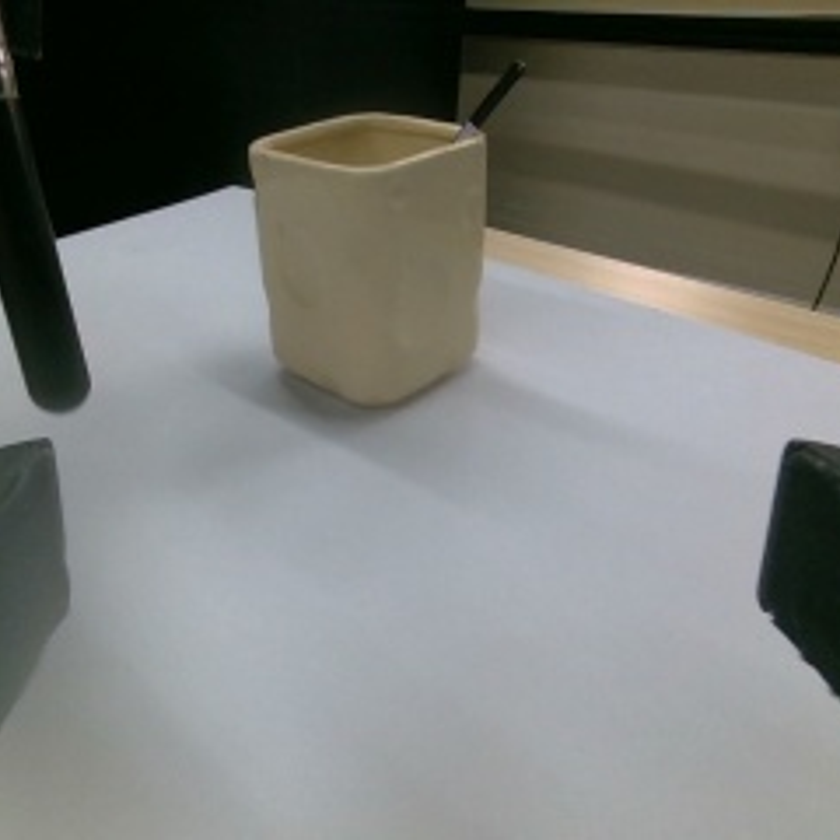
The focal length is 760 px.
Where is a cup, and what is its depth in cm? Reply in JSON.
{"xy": [369, 264], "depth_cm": 29.7}
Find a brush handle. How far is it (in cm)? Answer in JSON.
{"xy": [22, 264], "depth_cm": 17.9}
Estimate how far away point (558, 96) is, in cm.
149.0
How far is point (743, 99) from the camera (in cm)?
126.8
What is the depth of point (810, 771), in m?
0.187
